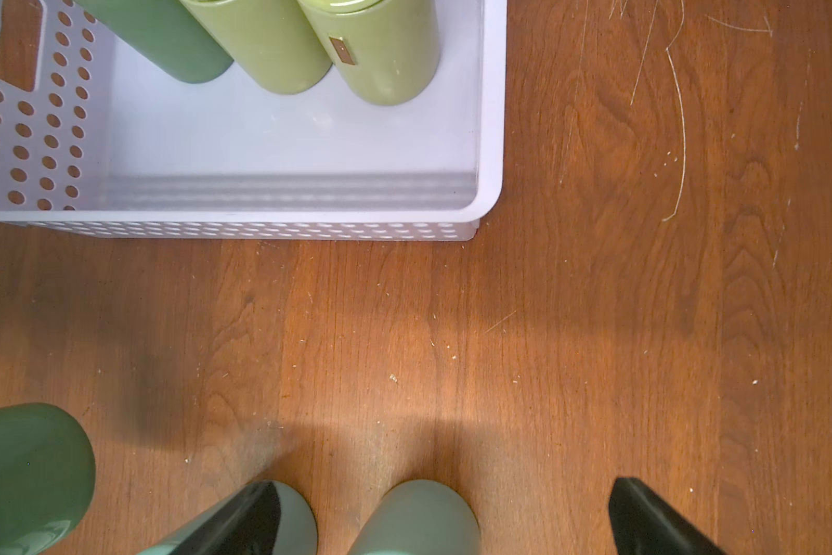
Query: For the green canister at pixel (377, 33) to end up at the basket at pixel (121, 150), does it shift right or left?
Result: left
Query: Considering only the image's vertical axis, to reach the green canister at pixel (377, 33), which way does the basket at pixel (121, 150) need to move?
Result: up
